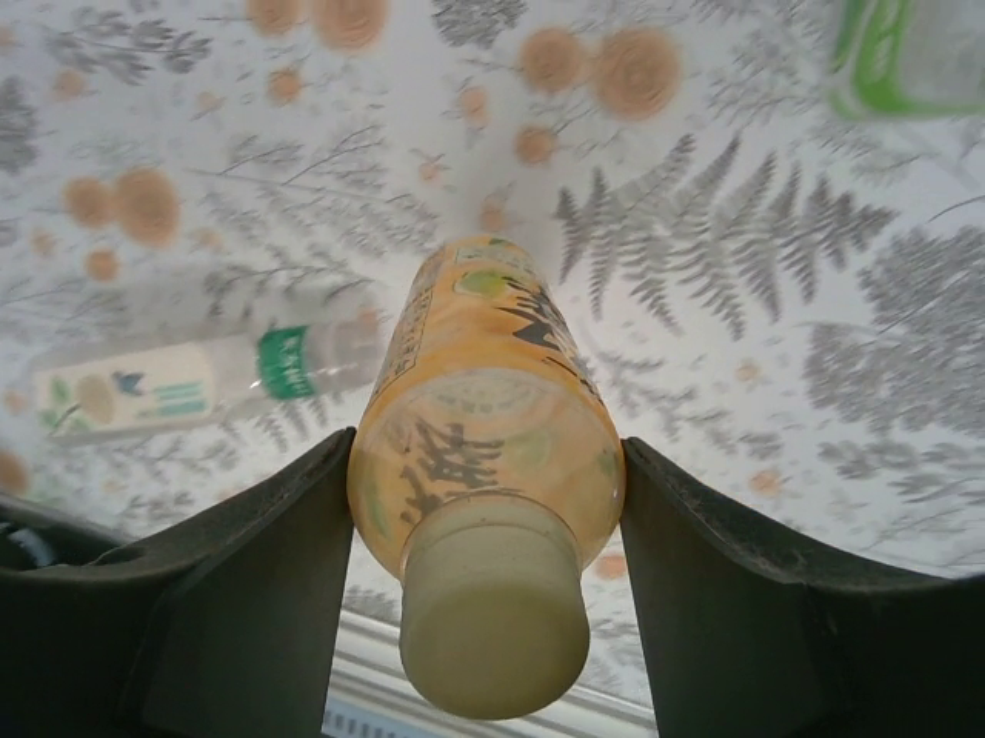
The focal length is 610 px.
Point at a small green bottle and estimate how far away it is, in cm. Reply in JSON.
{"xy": [907, 53], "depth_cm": 25.9}
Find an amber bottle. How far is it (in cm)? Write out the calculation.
Pixel: (485, 386)
Endpoints: (356, 524), (617, 435)
Size in pixels = √((617 - 356)² + (524 - 435)²) = 276 px
Real size ≈ 5.8 cm
Depth = focal length · real size / size in pixels = 610 · 5.8 / 276 = 12.8 cm
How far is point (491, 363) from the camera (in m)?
0.126
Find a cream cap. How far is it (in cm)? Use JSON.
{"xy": [493, 617], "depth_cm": 9.4}
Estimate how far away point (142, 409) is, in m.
0.335
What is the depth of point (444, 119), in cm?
31.0
